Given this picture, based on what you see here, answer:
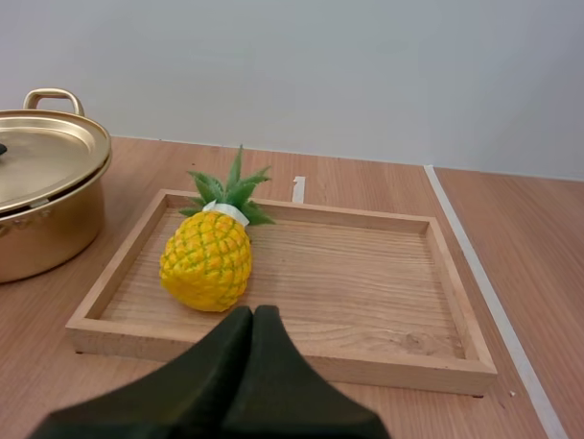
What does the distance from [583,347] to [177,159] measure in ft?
1.41

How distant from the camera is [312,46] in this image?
409 millimetres

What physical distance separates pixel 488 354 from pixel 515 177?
1.084 ft

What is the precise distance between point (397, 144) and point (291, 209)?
0.20 m

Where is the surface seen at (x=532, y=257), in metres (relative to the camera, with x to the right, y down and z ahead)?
(0.227, 0.036, 0.344)

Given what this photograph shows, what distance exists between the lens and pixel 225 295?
23.6 cm

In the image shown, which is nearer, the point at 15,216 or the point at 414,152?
the point at 15,216

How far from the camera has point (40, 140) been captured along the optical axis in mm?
305

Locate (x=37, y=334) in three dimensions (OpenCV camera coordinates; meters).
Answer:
(-0.167, 0.076, 0.244)

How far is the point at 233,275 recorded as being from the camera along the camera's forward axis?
0.23 metres

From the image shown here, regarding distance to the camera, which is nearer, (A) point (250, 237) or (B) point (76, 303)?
(B) point (76, 303)

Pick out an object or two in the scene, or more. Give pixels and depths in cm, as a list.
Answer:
- pineapple [207,260]: 22.5 cm

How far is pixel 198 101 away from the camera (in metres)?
0.46

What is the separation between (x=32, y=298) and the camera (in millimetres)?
269

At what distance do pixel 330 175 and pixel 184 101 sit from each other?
201 millimetres

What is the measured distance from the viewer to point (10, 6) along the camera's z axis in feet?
1.34

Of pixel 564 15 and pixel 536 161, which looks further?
pixel 536 161

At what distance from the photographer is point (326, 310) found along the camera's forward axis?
10.52 inches
